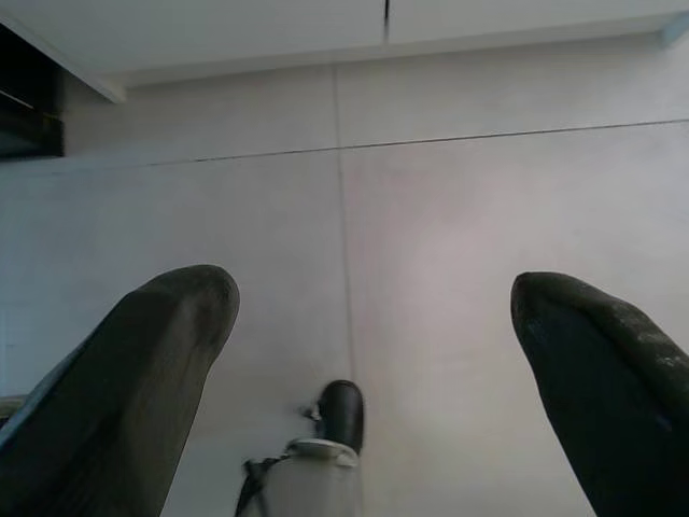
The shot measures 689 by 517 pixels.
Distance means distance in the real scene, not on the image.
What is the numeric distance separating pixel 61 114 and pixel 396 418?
2.498ft

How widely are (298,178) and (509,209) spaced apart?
316 millimetres

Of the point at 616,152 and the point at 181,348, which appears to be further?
the point at 616,152

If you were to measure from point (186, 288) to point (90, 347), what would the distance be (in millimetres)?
19

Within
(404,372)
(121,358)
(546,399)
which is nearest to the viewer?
(121,358)

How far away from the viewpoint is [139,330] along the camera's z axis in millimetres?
67

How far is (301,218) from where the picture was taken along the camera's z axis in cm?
65.4

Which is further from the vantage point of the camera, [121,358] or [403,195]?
[403,195]

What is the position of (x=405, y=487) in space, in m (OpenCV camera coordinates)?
(0.088, 0.339, 0.630)

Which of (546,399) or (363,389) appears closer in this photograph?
(546,399)

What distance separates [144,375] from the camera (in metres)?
0.06

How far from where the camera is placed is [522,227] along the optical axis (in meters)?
0.64

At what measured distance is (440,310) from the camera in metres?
0.64

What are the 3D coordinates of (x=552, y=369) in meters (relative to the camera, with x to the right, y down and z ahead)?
(0.040, 0.022, 0.084)

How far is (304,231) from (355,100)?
212 millimetres

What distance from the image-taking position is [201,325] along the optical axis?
0.272 feet

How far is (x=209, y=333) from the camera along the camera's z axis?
0.09 metres

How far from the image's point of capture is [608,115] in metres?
0.65

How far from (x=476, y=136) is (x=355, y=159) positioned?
0.598 feet

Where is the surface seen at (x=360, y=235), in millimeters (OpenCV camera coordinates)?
(23, -27, 648)

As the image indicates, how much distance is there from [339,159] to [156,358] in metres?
0.61

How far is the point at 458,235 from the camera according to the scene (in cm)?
64.1

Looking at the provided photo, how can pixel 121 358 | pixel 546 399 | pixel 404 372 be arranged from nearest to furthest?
pixel 121 358
pixel 546 399
pixel 404 372
